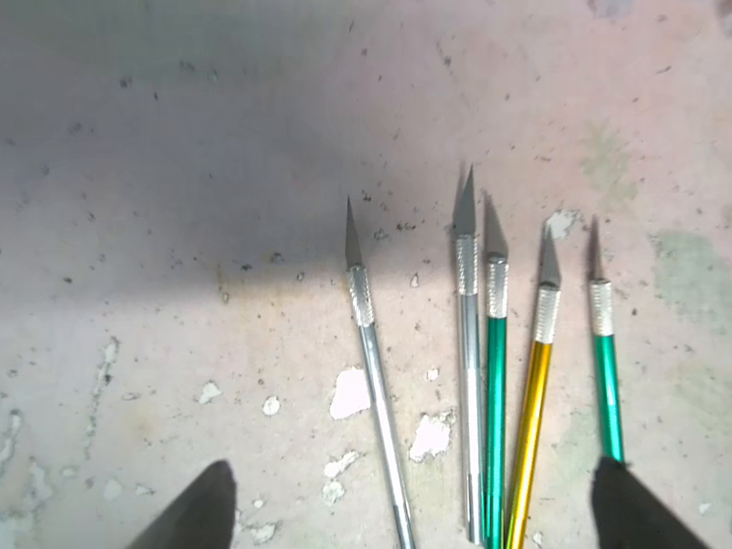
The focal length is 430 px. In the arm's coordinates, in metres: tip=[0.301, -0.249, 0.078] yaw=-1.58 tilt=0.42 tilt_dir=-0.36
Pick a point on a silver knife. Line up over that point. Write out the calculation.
Silver knife: at (376, 377)
Going straight down, the gripper lands at: (384, 346)
Gap right in the image ≈ -0.003 m
Gap up in the image ≈ -0.011 m
Image right, in the arm's axes = (cos(yaw), sin(yaw)) = (cos(-1.58), sin(-1.58)) = (-0.009, -1.000)
Image up, in the arm's axes = (-sin(yaw), cos(yaw)) = (1.000, -0.009)
Move = gap right × image right + gap up × image up = -0.003 × (-0.009, -1.000) + (-0.011) × (1.000, -0.009) = (-0.011, 0.003) m
Goal = tip + move = (0.301, -0.249) + (-0.011, 0.003) = (0.290, -0.246) m
Distance to move = √((-0.011)² + 0.003²) = 0.011 m
Lined up before moving (within 0.02 m)? 0.011 < 0.02, so yes
